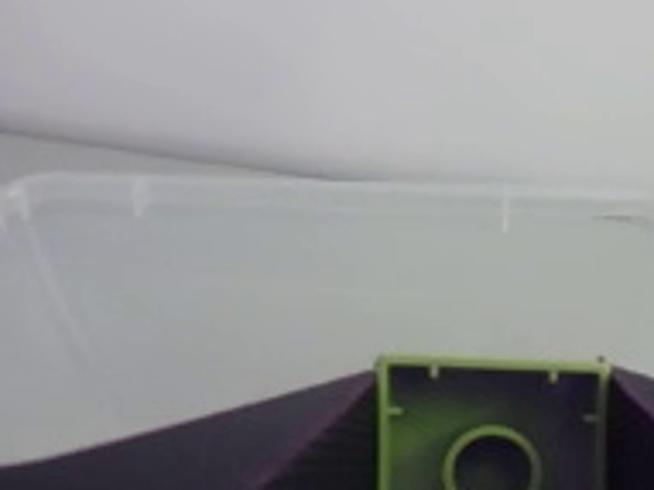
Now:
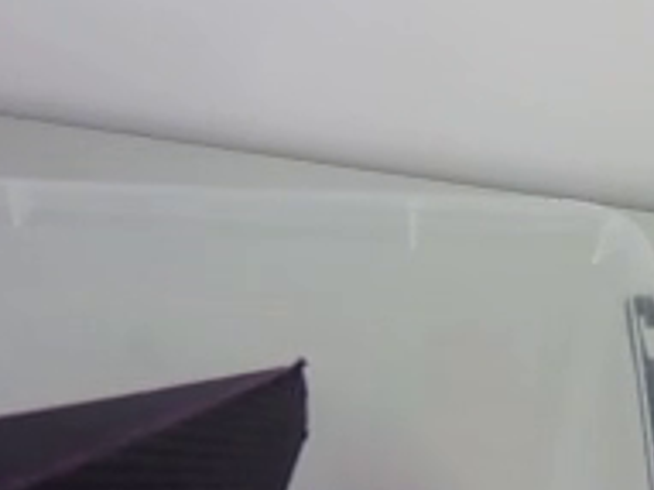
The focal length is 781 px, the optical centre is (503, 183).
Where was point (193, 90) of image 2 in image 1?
[265, 120]
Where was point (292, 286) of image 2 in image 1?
[396, 271]
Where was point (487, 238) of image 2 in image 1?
[570, 225]
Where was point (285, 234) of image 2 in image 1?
[393, 224]
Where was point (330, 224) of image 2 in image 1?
[433, 214]
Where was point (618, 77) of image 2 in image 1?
out of view
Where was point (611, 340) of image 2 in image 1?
out of view
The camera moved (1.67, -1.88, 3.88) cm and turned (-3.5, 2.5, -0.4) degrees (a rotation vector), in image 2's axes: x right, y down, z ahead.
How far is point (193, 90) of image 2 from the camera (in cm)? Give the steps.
Same point in image 1: (265, 120)
Lens distortion: too large to triangulate
Estimated depth ≈ 55.1 cm
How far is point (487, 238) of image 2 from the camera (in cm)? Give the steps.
Same point in image 1: (570, 225)
Lens distortion: small
Corrected for the turn = (570, 225) rotated by (3.5, -2.5, 0.4) degrees = (536, 178)
Shift in y = 178 − 238 = -60 px
Pixels from centre = 178 − 183 = -5 px
Depth = (focal length × move down − pixels from centre × move ahead) ÷ shift = (781 × (-1.88) − (-5) × 3.88) ÷ (-60) = (-1468.28 − (-19.4)) ÷ (-60) = -1448.88 ÷ (-60) = 24.1 cm
